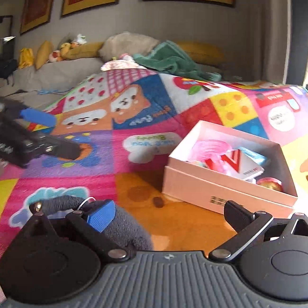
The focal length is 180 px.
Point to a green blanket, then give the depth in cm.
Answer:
(173, 59), 87.9 cm

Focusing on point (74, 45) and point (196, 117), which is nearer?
point (196, 117)

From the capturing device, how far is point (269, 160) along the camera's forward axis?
32.3cm

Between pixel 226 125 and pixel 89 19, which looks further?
pixel 89 19

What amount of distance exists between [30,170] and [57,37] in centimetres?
167.2

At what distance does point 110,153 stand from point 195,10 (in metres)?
1.213

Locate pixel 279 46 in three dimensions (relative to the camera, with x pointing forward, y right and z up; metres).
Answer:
(0.507, 0.522, 0.474)

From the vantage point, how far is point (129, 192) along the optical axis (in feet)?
0.897

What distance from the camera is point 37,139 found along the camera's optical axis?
0.118m

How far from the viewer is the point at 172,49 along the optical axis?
903 mm

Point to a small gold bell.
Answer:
(38, 206)

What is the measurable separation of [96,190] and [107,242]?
0.223 metres

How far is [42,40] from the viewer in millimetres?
1301

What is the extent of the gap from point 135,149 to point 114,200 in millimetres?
159

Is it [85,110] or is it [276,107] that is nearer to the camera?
[276,107]

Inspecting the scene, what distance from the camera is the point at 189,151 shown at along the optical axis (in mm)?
346

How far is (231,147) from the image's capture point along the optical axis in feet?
1.229

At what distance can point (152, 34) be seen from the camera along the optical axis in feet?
3.484

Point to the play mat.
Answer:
(142, 118)

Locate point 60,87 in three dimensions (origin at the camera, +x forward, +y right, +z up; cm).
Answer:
(127.9, -80.9, 56.9)

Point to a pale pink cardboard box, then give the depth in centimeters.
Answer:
(214, 192), 23.0 centimeters
